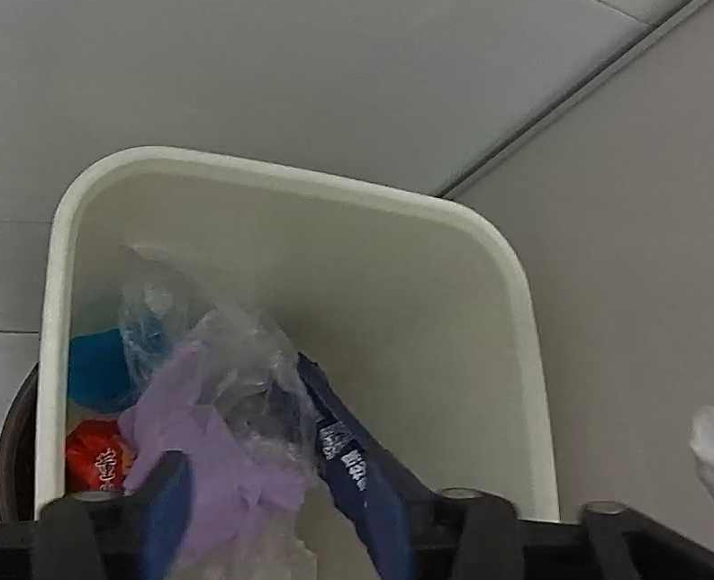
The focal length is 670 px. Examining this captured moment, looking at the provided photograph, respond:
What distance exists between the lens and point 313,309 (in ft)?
1.234

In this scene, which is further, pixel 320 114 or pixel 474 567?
pixel 320 114

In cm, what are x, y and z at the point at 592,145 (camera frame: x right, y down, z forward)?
(11.8, -7.1, 30.6)

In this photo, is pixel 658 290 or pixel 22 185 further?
pixel 22 185

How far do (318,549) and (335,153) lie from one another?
0.760 feet

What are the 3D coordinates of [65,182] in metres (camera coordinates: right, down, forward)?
(-0.161, -0.061, 0.337)

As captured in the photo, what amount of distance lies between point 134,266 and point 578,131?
229 mm

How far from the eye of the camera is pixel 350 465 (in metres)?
0.301

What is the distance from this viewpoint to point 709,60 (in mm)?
240

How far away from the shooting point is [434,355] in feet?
1.128

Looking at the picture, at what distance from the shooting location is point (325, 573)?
36.1 cm

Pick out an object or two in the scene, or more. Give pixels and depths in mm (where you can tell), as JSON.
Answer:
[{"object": "limp purple glove", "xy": [192, 436]}, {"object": "red scrap", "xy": [94, 460], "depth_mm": 298}, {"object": "smooth grey panel", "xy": [688, 192], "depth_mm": 256}, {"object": "crinkled clear plastic bag", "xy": [229, 347]}, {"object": "white plastic bin", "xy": [529, 347], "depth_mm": 297}, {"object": "dark blue wrapper", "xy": [363, 465]}]

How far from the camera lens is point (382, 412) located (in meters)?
0.372

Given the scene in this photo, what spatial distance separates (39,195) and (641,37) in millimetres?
333

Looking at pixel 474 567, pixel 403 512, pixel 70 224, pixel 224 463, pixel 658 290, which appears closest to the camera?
pixel 474 567

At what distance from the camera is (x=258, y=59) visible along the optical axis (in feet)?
0.875

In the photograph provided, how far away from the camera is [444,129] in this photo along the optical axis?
34.0 centimetres

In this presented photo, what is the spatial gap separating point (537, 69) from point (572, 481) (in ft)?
0.658
